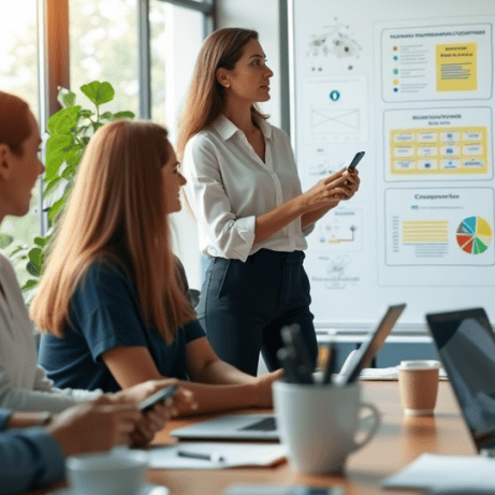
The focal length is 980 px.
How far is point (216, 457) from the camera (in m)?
1.385
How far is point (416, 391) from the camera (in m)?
1.771
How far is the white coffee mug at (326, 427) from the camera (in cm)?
125.9
